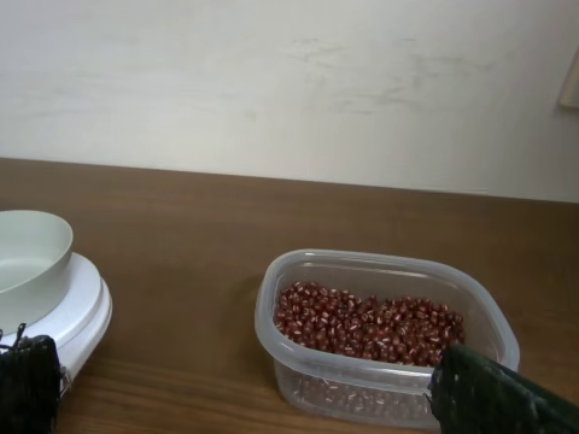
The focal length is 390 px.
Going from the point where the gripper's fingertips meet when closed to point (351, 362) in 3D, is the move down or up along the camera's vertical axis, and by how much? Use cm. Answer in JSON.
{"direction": "down", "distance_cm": 4.8}

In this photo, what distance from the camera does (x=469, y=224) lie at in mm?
541

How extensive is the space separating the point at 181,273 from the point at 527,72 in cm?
51.3

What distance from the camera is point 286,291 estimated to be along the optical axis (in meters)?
0.302

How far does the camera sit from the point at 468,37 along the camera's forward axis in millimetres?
528

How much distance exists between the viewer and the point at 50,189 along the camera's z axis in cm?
54.2

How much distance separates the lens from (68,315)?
28.2cm

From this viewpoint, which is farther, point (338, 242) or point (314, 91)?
point (314, 91)

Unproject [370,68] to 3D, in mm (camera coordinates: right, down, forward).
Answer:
(110, -205, 549)

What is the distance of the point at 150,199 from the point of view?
1.767ft

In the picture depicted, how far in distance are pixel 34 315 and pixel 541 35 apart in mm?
637

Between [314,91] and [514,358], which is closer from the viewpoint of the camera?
[514,358]

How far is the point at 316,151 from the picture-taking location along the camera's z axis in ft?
1.992

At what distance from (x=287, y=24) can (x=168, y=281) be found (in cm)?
37.4

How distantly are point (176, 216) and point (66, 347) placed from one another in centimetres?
25.3

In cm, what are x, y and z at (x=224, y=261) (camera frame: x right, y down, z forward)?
(-7.1, 4.8, 42.5)

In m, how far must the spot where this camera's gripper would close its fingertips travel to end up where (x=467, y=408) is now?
0.047

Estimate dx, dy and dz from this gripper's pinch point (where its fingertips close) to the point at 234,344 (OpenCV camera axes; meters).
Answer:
(-0.037, 0.071, 0.228)

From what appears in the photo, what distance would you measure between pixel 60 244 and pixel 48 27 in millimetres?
416

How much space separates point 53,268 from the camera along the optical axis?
26.2cm

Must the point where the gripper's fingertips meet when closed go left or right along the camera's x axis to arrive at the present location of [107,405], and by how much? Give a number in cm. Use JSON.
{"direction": "left", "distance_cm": 11.8}

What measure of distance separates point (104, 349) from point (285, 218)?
0.277 m

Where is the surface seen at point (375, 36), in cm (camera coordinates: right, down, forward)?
(11.3, -24.0, 53.1)

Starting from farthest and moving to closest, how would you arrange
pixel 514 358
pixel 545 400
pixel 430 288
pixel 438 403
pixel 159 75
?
1. pixel 159 75
2. pixel 430 288
3. pixel 514 358
4. pixel 438 403
5. pixel 545 400

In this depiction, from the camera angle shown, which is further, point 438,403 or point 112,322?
point 112,322

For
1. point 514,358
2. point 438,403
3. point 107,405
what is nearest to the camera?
point 438,403

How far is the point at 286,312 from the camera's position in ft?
0.929
